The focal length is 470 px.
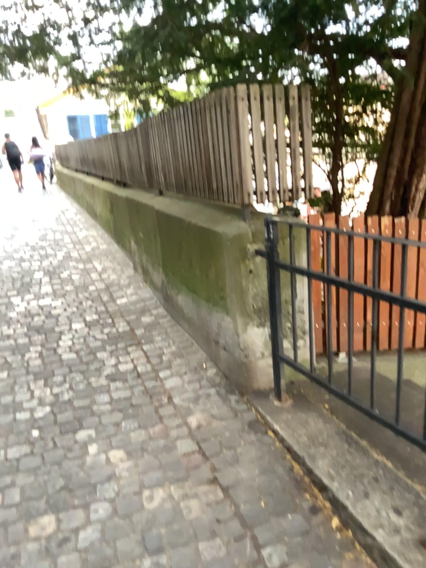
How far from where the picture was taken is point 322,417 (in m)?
2.31

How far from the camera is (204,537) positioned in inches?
67.7

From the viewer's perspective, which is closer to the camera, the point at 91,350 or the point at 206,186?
the point at 206,186

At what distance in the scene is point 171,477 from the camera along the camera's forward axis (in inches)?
79.6

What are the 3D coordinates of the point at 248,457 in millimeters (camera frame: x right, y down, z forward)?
(156, 788, 2119)

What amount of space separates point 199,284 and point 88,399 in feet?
3.05

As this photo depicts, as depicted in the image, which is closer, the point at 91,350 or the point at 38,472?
the point at 38,472

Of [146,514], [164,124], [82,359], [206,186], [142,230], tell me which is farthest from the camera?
[142,230]

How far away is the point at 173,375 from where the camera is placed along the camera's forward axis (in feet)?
9.34

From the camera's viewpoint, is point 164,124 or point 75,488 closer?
point 75,488

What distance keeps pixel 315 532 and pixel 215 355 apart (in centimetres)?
132

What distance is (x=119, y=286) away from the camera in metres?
4.61

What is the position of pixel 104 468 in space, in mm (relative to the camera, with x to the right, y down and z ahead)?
(-486, 825, 2086)

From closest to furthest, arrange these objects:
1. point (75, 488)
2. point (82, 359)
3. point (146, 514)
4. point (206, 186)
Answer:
point (146, 514), point (75, 488), point (206, 186), point (82, 359)

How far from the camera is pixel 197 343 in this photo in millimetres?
3184

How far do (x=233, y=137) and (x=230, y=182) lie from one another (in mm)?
228

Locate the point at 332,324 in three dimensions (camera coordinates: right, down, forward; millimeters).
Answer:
(621, 217, 2453)

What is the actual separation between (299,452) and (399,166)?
195cm

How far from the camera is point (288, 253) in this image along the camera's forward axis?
7.87 feet

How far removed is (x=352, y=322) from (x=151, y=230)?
1.96 metres

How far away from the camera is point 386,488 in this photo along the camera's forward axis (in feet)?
5.87

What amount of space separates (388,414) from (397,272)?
0.90 metres

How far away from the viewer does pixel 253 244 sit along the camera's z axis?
8.05 feet
